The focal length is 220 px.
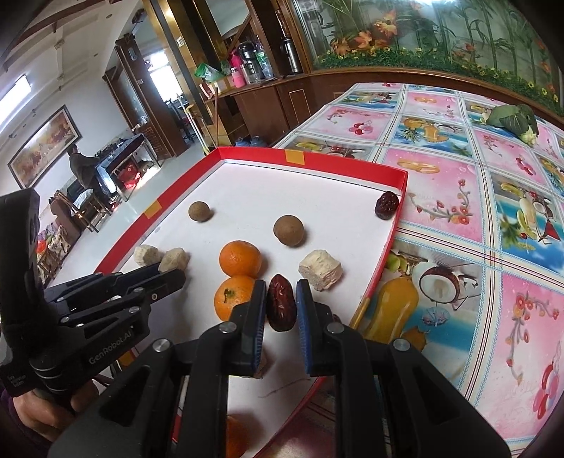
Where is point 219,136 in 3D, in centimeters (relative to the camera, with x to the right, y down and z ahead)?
(-59.8, -96.6, 197.0)

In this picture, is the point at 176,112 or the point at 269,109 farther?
the point at 176,112

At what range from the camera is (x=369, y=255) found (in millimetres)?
153

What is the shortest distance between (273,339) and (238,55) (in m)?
2.000

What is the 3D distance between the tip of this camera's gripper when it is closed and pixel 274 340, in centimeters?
3.5

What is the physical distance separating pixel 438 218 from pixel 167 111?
3910 millimetres

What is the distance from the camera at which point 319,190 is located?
0.216 metres

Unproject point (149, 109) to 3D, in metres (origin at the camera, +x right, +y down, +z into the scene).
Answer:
(-2.073, -1.973, 2.607)

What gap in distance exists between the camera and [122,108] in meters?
3.095

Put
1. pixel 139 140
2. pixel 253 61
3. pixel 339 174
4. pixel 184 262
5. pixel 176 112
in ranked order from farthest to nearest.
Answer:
1. pixel 176 112
2. pixel 139 140
3. pixel 253 61
4. pixel 339 174
5. pixel 184 262

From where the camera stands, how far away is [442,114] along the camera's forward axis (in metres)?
0.291

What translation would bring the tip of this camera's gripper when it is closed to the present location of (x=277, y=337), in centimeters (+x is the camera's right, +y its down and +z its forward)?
(-0.2, 3.3, 0.2)

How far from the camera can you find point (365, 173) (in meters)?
0.194

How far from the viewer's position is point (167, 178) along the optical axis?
268.4 cm

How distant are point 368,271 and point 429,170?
0.518ft

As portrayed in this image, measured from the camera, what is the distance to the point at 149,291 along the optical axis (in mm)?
133

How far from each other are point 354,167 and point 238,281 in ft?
0.497

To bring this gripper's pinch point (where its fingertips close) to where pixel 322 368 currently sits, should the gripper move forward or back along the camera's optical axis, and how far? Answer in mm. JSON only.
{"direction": "back", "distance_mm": 66}

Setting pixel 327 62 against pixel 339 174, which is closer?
pixel 339 174

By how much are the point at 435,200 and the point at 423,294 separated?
0.337 ft

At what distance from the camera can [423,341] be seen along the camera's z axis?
0.102 meters

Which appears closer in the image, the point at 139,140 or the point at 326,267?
the point at 326,267

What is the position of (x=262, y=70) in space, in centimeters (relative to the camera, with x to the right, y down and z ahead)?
(-12.7, -124.3, 132.2)

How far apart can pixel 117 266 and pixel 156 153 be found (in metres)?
4.006

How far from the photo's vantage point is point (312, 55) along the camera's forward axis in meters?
1.060

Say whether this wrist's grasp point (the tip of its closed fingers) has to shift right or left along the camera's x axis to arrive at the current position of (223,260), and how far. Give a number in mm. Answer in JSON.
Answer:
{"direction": "left", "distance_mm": 42}

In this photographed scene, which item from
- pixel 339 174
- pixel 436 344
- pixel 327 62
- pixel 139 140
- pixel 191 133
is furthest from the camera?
pixel 191 133
